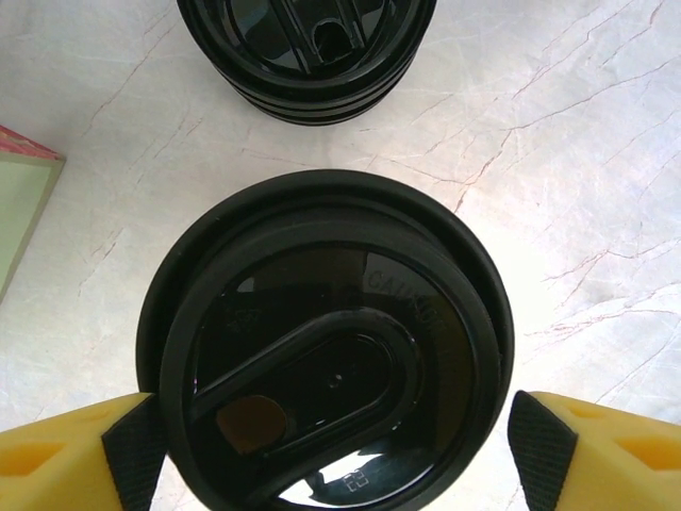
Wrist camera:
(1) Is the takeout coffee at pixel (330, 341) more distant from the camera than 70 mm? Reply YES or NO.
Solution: YES
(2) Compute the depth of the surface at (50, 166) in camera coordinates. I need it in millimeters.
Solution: Roughly 184 mm from the viewpoint.
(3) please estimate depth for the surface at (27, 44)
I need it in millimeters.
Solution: It's about 186 mm away.
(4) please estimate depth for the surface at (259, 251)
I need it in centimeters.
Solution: 8.5 cm, roughly.
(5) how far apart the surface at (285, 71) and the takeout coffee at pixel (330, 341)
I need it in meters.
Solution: 0.104 m or so.
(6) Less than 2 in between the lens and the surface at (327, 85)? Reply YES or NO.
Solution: NO
